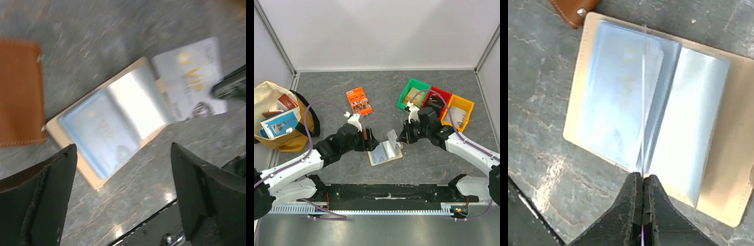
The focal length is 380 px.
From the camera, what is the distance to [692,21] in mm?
248

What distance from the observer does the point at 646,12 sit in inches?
10.53

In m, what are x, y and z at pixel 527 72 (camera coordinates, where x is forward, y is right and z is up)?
(0.344, -0.092, 0.045)

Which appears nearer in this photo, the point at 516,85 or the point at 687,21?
the point at 687,21

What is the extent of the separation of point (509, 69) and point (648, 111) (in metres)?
0.165

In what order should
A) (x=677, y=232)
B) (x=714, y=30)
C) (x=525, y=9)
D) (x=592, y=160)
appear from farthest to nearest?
(x=525, y=9)
(x=592, y=160)
(x=714, y=30)
(x=677, y=232)

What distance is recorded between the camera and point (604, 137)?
28.6 centimetres

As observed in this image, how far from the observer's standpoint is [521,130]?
1.163 ft

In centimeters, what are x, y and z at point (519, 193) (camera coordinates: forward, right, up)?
(36.4, -10.7, -6.8)

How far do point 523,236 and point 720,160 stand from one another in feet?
0.727

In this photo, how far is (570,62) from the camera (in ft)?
1.026

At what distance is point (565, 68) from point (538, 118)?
0.181 ft

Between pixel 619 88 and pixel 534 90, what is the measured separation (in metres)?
0.103

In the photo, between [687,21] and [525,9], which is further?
[525,9]

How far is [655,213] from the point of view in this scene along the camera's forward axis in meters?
0.100

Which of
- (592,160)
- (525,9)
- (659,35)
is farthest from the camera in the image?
(525,9)

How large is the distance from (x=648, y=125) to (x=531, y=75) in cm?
13.6

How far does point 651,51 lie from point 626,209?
6.58 inches

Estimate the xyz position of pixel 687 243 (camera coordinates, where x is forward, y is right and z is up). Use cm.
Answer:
(8.0, 1.2, -2.6)

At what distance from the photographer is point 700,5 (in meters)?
0.244

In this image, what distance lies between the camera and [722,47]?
0.237 m

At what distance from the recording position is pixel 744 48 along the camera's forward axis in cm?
23.0

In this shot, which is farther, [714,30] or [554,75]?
[554,75]
